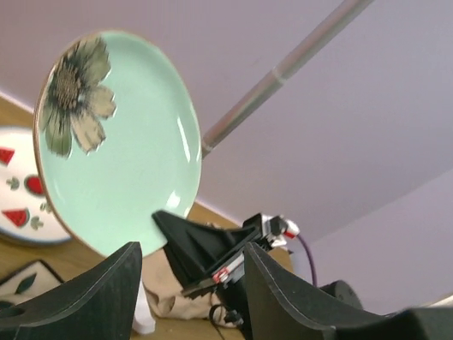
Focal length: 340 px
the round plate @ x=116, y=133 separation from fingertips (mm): 189
